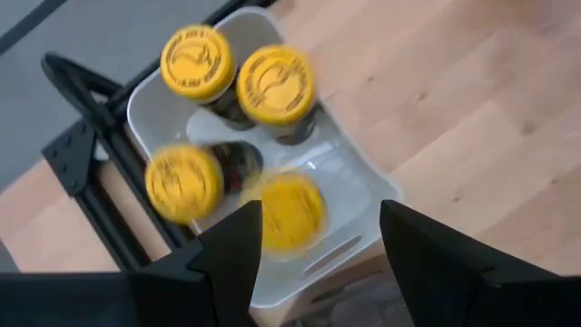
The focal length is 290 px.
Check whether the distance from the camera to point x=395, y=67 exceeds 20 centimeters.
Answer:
yes
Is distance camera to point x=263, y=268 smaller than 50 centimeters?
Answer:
yes
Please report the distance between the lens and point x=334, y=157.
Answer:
28.4 centimeters
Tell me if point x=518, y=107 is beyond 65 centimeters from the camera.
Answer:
no
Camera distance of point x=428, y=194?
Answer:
27.4 centimeters
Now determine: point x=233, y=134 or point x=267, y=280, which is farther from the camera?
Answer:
point x=233, y=134
